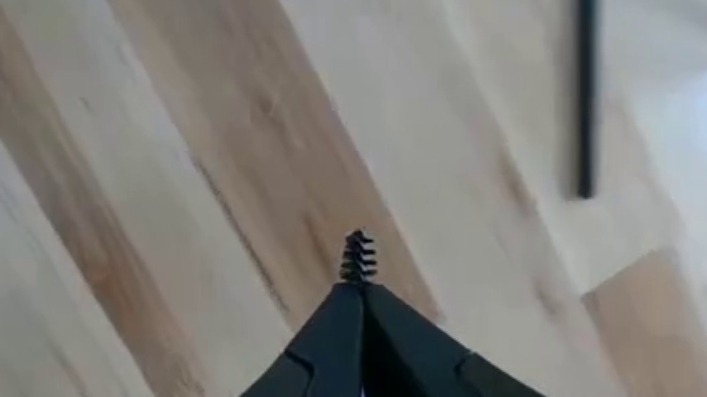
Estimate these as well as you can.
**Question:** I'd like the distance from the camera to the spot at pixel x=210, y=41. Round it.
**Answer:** It's about 0.15 m away.

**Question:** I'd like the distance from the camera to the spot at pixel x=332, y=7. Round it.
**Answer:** It's about 0.16 m away.

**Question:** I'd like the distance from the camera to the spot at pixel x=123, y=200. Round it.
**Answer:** It's about 0.15 m away.

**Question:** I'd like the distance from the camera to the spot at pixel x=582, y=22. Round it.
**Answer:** It's about 0.18 m away.

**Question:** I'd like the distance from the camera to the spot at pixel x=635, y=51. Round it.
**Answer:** It's about 0.18 m away.

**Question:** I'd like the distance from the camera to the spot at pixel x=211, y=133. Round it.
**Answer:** It's about 0.15 m away.

